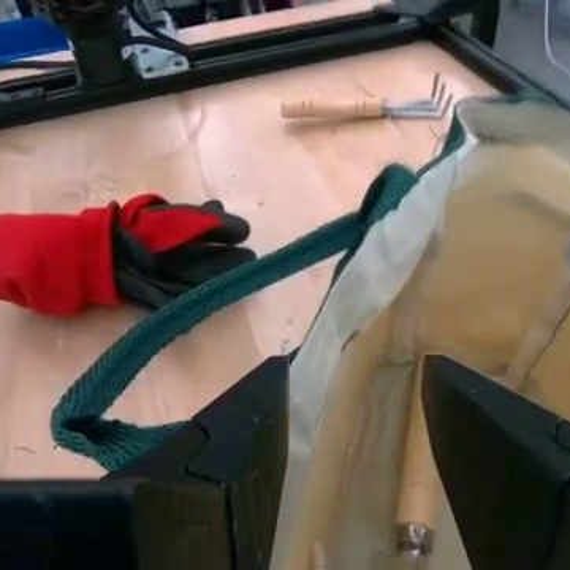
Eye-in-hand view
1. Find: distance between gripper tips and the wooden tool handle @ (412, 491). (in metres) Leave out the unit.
0.137
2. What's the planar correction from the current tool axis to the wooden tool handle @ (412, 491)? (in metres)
right 0.036, down 0.105
